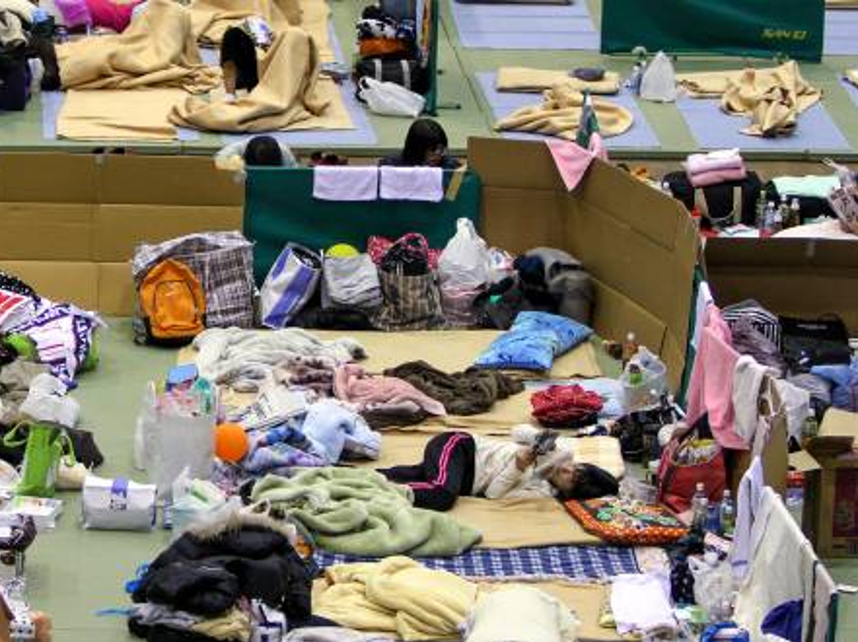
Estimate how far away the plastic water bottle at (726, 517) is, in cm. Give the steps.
Opposite edges: (727, 489), (727, 538)
Actual size ~ 26.0 cm
Size in the image = 538 - 489 = 49 px
Focal length ~ 2990 px
Depth = focal length * actual size / size in the image = 2990 * 26.0 / 49 = 1586.5 cm
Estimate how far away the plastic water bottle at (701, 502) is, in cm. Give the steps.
Opposite edges: (700, 482), (700, 529)
Actual size ~ 24.7 cm
Size in the image = 529 - 482 = 47 px
Depth = focal length * actual size / size in the image = 2990 * 24.7 / 47 = 1571.3 cm
